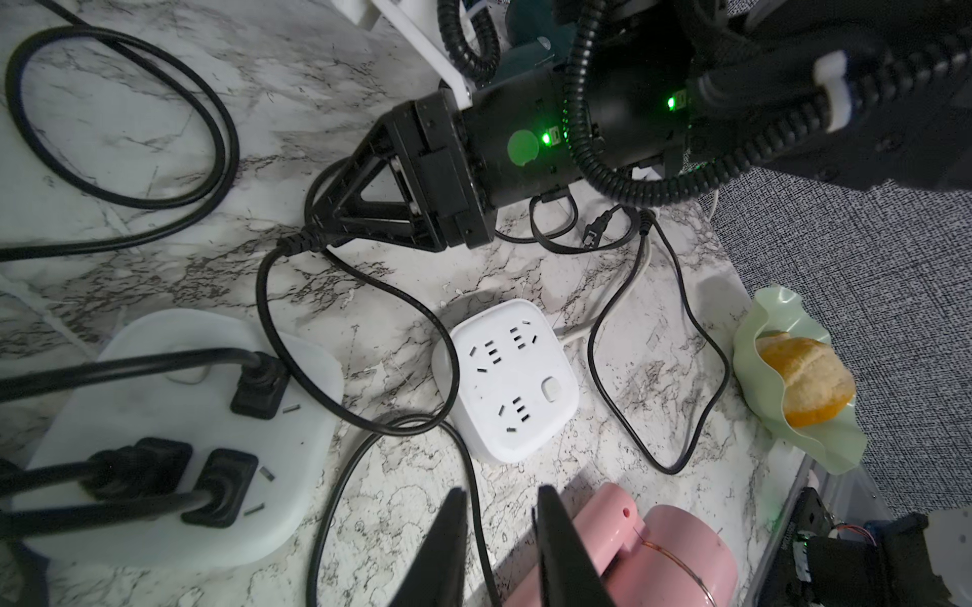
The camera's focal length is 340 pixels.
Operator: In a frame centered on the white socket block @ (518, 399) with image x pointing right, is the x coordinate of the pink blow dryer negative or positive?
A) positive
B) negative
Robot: A
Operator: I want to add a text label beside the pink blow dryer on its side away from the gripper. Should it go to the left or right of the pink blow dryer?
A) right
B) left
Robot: A
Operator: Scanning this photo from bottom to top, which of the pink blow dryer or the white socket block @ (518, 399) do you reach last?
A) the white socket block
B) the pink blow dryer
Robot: A
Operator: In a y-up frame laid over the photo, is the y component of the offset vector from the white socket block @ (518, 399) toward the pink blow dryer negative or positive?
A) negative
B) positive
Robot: A
